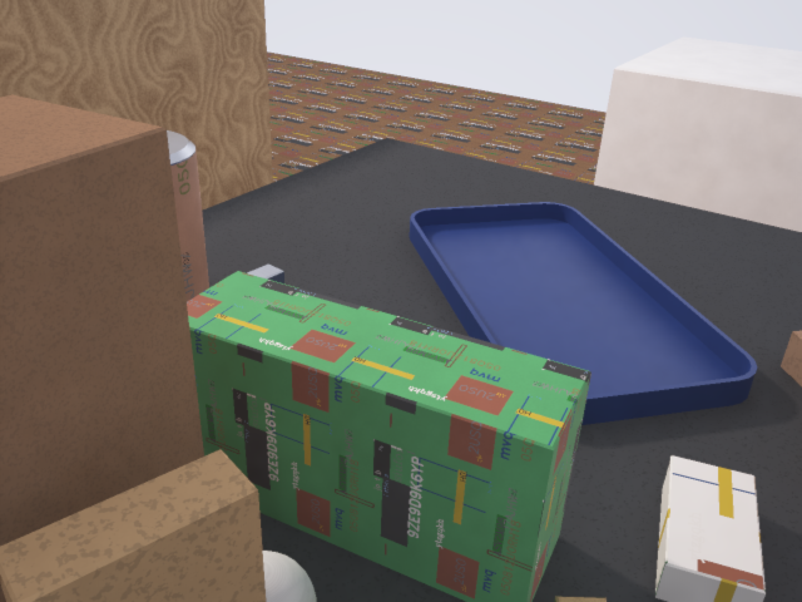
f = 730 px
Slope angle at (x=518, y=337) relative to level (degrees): 0
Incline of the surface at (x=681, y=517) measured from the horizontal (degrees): 0
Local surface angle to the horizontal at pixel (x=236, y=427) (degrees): 90
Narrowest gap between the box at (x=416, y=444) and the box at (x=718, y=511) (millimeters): 41
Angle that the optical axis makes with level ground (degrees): 29
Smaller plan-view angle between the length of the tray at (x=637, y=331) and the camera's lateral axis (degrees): 76
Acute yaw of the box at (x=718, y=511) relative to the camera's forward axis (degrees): 19
